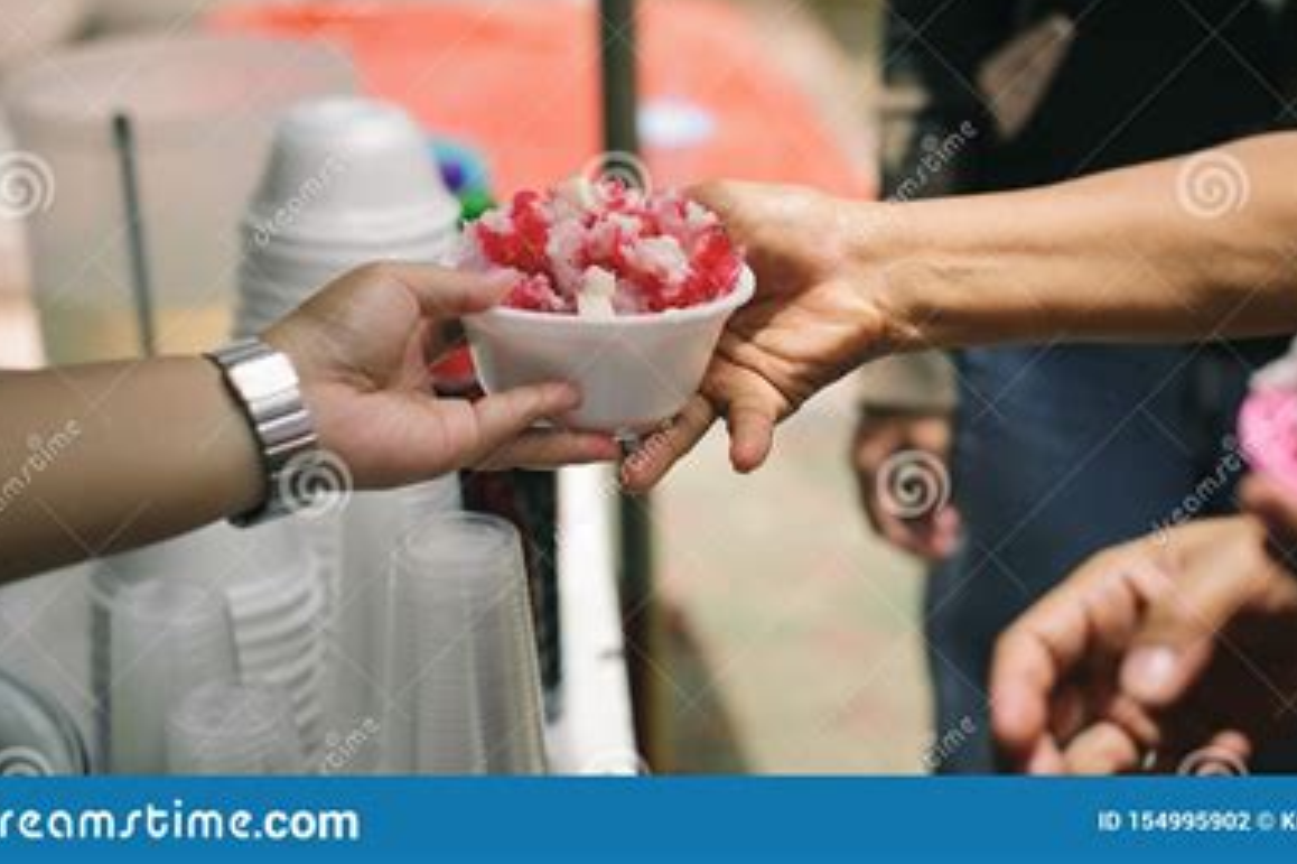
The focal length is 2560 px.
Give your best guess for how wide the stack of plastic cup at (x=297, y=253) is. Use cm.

10.1 cm

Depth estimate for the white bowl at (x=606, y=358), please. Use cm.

102.2 cm

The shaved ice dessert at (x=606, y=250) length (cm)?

11.1 cm

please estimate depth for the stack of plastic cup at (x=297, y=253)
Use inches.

43.5 in

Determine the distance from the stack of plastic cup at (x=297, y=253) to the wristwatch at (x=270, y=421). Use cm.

10.4 cm

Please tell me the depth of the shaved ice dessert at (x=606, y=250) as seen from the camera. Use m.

1.027 m

